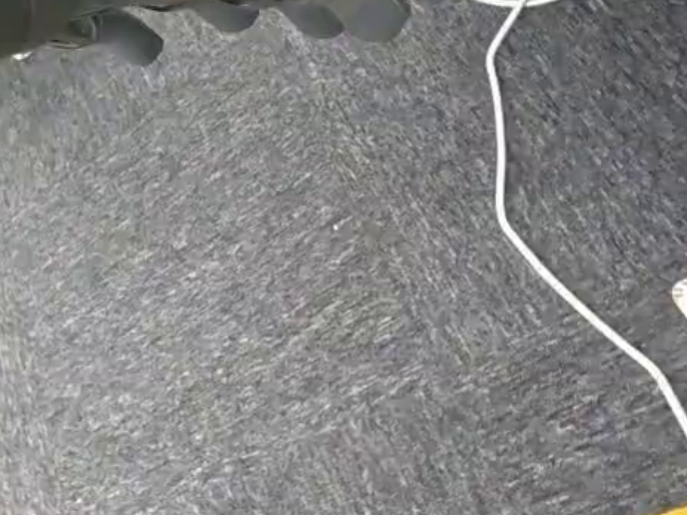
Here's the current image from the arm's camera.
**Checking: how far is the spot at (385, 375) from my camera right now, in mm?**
610

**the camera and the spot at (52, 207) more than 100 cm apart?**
No

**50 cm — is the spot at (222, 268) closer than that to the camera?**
No

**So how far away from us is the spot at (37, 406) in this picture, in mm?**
782

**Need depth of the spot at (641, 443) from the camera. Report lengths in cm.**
52

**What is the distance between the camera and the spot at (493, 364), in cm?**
57

